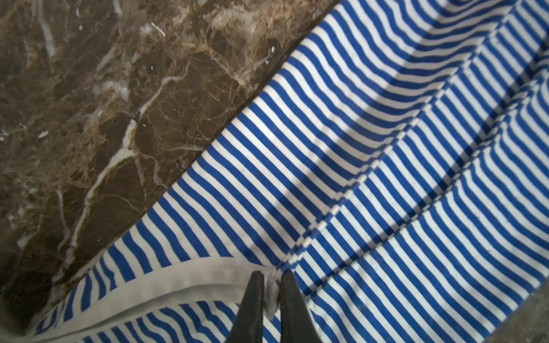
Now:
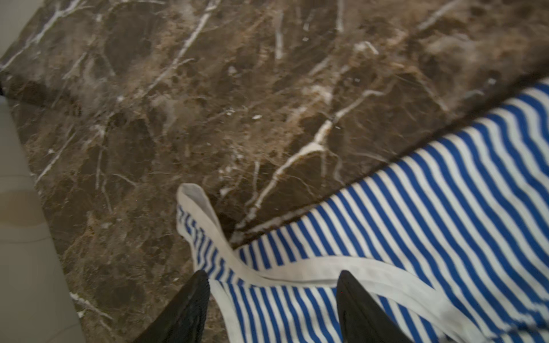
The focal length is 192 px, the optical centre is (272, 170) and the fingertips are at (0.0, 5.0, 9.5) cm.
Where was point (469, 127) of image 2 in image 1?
[257, 98]
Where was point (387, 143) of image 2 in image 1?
[199, 130]
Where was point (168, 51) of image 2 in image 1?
out of view
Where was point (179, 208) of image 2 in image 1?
out of view
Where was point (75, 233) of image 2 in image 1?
out of view
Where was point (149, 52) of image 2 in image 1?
out of view
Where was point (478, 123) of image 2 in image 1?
[263, 92]
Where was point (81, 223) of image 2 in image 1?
out of view
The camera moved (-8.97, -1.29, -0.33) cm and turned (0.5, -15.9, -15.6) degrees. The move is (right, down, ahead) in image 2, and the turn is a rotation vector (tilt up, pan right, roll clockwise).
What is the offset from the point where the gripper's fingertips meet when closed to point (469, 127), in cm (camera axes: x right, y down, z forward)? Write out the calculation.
Same point in image 1: (257, 98)
Lens distortion: small
Without the rotation = (257, 98) rotated by (-0.5, 15.9, 15.6) degrees = (331, 104)
Parallax in x = 331 - 469 = -138 px
Pixels from centre = 331 - 272 = 59 px
Depth = (focal length * move right - pixels from centre * move ahead) / parallax = (192 * (-8.97) - 59 * (-0.33)) / (-138) = (-1722.24 - (-19.47)) / (-138) = -1702.77 / (-138) = 12.3 cm
Right of the camera ≈ 12.7 cm
Down from the camera ≈ -2.6 cm
Offset = (right, down, depth) - fingertips = (12.7, -2.6, 12.3) - (0.0, 5.0, 9.5) = (12.7, -7.6, 2.8) cm
Is that point where the fingertips would close? no
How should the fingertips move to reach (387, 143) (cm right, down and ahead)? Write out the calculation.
Same point in image 1: (199, 130)
Lens distortion: small
Without the rotation = (199, 130) rotated by (-0.5, 15.9, 15.6) degrees = (267, 124)
Parallax in x = 267 - 387 = -120 px
Pixels from centre = 267 - 272 = -5 px
Depth = (focal length * move right - pixels from centre * move ahead) / parallax = (192 * (-8.97) - (-5) * (-0.33)) / (-120) = (-1722.24 - 1.65) / (-120) = -1723.89 / (-120) = 14.4 cm
Right of the camera = (x - centre x) * depth / focal length = (387 - 272) * 14.4 / 192 = 8.6 cm
Down from the camera = (y - centre y) * depth / focal length = (143 - 170) * 14.4 / 192 = -2.0 cm
Offset = (right, down, depth) - fingertips = (8.6, -2.0, 14.4) - (0.0, 5.0, 9.5) = (8.6, -7.0, 4.9) cm
Is that point where the fingertips would close? no
